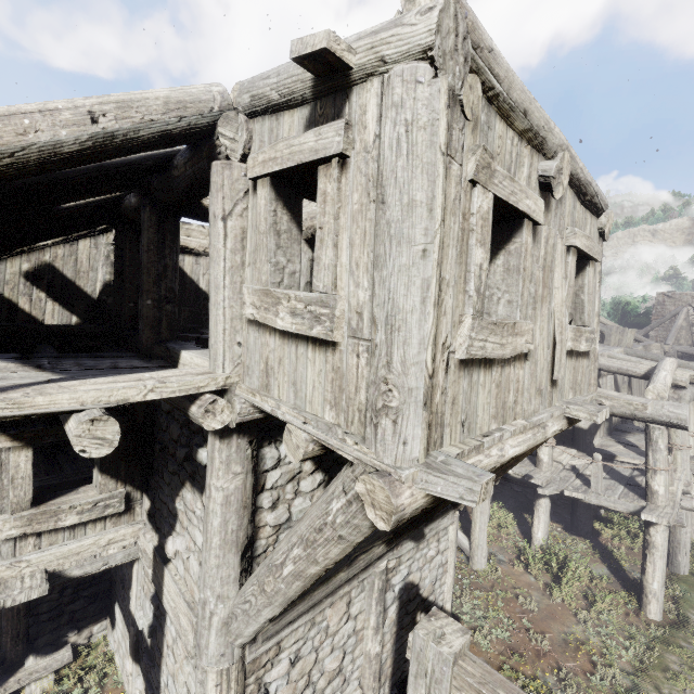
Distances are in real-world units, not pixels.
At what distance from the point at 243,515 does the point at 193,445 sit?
3.65 feet

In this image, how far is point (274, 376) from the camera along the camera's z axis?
3182 millimetres

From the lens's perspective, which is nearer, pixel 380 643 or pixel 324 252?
pixel 324 252

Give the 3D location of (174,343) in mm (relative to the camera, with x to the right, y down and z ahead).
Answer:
(-2578, -57, 5172)

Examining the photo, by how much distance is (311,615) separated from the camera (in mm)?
4551

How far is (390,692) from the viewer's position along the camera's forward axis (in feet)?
20.3

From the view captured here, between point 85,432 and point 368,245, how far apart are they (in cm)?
242

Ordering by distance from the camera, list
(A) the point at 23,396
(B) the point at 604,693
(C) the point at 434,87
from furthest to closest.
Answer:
(B) the point at 604,693 → (A) the point at 23,396 → (C) the point at 434,87

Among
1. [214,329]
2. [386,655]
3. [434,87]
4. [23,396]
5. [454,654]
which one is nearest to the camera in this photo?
[434,87]

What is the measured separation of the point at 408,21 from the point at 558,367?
11.3ft

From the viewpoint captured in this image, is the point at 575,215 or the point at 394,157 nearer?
the point at 394,157

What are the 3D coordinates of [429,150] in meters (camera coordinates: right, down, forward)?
(0.48, -1.15, 2.03)

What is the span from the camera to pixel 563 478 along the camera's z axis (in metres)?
9.52

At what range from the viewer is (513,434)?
9.97 feet

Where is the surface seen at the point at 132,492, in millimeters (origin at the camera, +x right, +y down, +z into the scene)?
(-3329, 2267, 5395)

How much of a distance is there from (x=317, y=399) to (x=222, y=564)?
2.33 meters

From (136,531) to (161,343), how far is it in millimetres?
3022

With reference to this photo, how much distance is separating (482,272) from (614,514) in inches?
546

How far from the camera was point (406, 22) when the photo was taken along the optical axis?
6.76 ft

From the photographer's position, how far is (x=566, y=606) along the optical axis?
26.7 feet

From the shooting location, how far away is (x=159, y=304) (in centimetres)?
528

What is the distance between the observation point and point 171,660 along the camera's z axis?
453 centimetres

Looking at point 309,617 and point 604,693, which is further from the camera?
point 604,693
